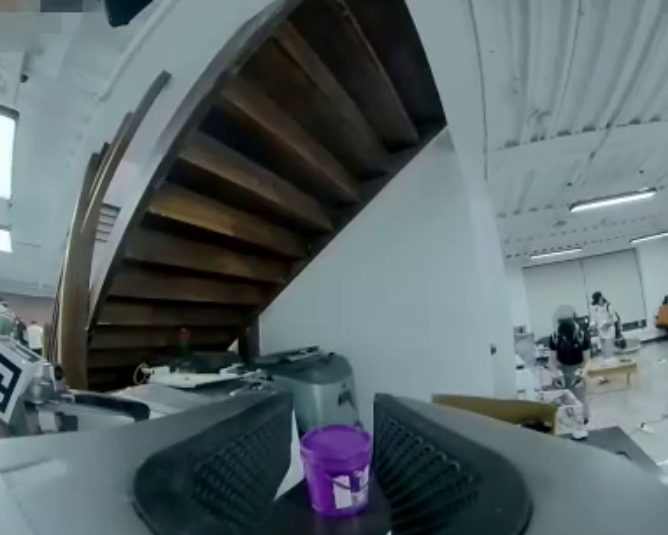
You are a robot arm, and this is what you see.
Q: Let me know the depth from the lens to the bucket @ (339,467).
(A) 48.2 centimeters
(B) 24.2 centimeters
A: (A) 48.2 centimeters
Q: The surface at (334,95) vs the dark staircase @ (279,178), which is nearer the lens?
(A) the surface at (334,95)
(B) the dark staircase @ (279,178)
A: (A) the surface at (334,95)
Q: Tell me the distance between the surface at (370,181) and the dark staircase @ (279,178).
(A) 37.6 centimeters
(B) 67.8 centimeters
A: (B) 67.8 centimeters
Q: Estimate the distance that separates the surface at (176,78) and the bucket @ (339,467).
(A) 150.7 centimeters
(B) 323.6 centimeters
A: (A) 150.7 centimeters
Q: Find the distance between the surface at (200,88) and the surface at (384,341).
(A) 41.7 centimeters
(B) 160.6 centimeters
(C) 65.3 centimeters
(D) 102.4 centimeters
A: (B) 160.6 centimeters
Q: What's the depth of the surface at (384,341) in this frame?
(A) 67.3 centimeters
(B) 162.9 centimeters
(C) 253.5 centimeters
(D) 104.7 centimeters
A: (B) 162.9 centimeters
